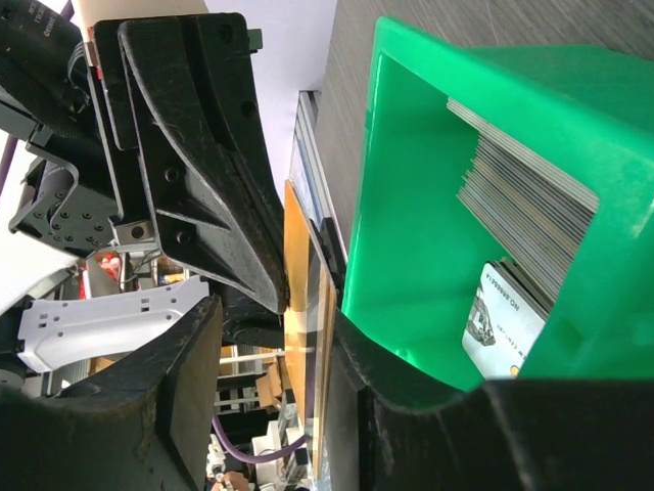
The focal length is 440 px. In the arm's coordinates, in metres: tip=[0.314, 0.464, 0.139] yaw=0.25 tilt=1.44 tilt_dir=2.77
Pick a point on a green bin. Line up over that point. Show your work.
Green bin: at (625, 335)
Where the gripper would land: (393, 296)
Gap right in the image ≈ 0.084 m
Gap up in the image ≈ 0.024 m, after correcting for the viewing angle (in raw pixels, the point is below the landing spot)
Image right, in the arm's axes = (cos(yaw), sin(yaw)) = (cos(0.25), sin(0.25)) = (0.969, 0.247)
Image up, in the arm's axes = (-sin(yaw), cos(yaw)) = (-0.247, 0.969)
Move = gap right × image right + gap up × image up = 0.084 × (0.969, 0.247) + 0.024 × (-0.247, 0.969) = (0.075, 0.044) m
Goal = tip + move = (0.314, 0.464) + (0.075, 0.044) = (0.389, 0.508) m
Distance to move = √(0.075² + 0.044²) = 0.087 m
Lined up before moving (within 0.02 m)? 0.087 ≥ 0.02, so no
